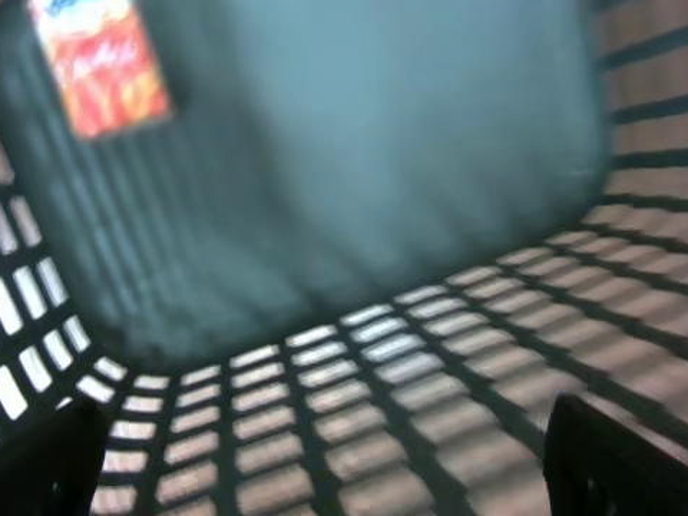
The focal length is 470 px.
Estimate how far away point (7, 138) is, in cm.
25.3
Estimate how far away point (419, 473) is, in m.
0.156
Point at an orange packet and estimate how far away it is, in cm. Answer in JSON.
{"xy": [101, 65], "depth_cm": 24.0}
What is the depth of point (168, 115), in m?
0.274
